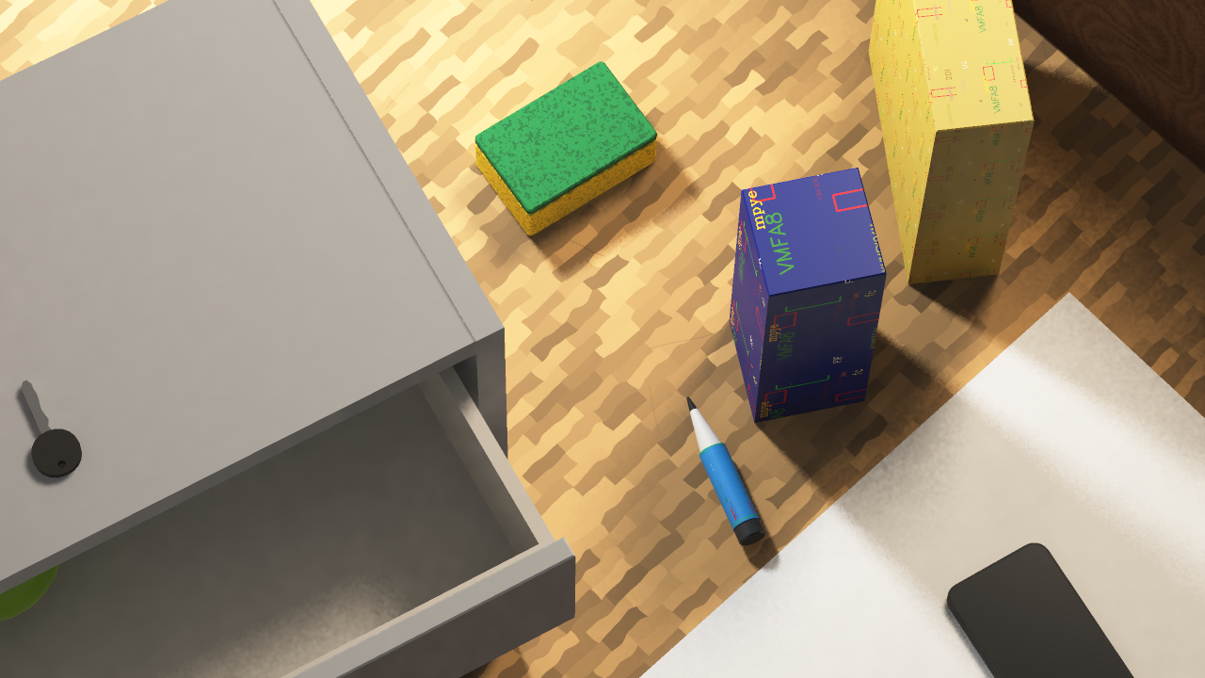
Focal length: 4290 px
- How distant is the marker seen at (726, 481) from pixel (430, 450)?
- 0.40 meters
- How far back from the lens is the marker seen at (726, 481)?
- 2.63 meters
- What's the range from the camera to pixel (751, 366)?
- 2.62 meters
- Report the depth value at pixel (562, 162).
- 2.69 meters
- Judging by depth only, is pixel (641, 622) nearer to the viewer than the key seen at (51, 442)?
- no
- How far does pixel (922, 253) lie from the point of view of this shot?
- 2.66 meters
